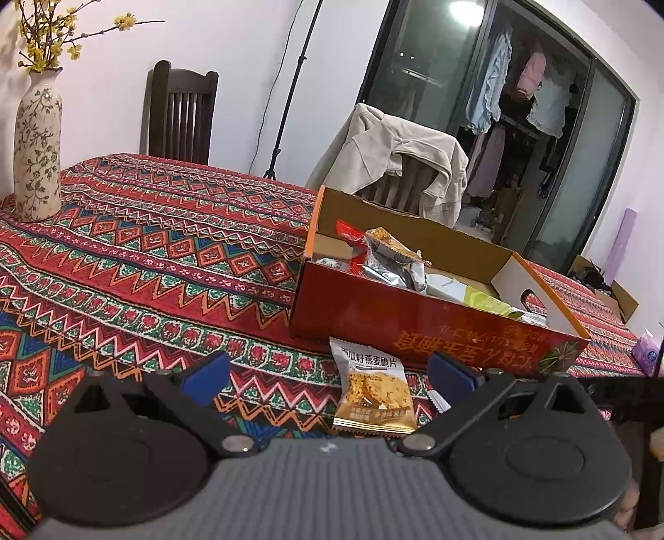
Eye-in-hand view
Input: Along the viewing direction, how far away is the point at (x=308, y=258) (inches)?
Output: That's 8.5 in.
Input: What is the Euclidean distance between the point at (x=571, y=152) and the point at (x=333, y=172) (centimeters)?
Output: About 205.3 cm, straight-line.
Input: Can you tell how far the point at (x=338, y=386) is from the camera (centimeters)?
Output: Approximately 21.4 cm.
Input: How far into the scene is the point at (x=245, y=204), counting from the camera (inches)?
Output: 17.9 in from the camera.
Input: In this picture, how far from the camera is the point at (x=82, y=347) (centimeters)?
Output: Approximately 16.2 cm.
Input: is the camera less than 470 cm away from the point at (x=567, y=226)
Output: yes
